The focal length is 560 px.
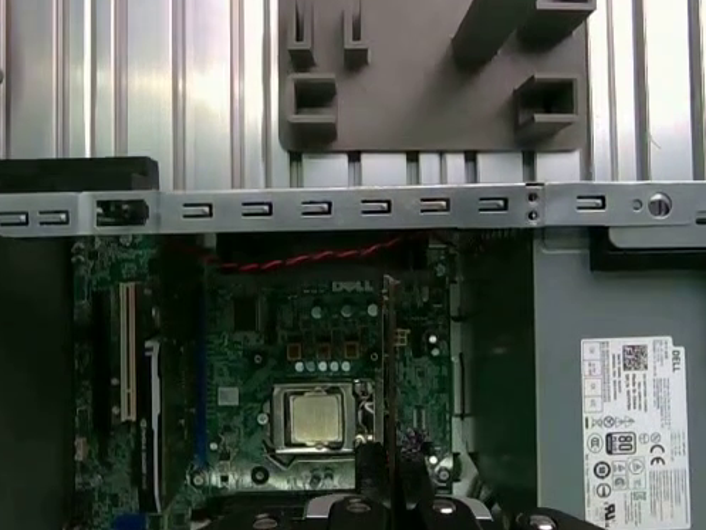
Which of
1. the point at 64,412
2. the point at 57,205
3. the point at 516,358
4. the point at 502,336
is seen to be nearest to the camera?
the point at 57,205

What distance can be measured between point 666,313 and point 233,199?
0.177 meters

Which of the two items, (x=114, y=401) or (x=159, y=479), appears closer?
(x=159, y=479)

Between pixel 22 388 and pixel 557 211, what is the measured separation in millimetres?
285

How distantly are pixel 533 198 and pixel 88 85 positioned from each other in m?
0.313

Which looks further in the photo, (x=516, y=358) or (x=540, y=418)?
(x=516, y=358)

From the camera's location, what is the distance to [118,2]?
375 millimetres

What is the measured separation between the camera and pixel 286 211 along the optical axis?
208mm

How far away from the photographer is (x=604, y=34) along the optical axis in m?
0.377

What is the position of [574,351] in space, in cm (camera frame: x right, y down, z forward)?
(8.9, 3.5, 22.5)

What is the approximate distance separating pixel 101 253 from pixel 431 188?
0.809 ft

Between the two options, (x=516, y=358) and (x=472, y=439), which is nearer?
(x=516, y=358)

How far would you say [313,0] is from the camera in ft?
1.213

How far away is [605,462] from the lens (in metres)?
0.226

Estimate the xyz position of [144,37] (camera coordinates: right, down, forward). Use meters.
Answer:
(-0.142, -0.155, 0.375)

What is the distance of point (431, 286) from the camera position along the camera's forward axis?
36.6 centimetres

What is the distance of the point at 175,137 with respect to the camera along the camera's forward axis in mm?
376

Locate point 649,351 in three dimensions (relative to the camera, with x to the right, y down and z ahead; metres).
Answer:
(0.119, 0.035, 0.225)

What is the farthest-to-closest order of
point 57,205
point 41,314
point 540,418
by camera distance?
point 41,314
point 540,418
point 57,205

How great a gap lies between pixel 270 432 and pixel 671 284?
0.814 ft

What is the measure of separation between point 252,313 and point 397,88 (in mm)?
177

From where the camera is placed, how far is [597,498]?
0.742 ft

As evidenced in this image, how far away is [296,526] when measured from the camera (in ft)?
0.366
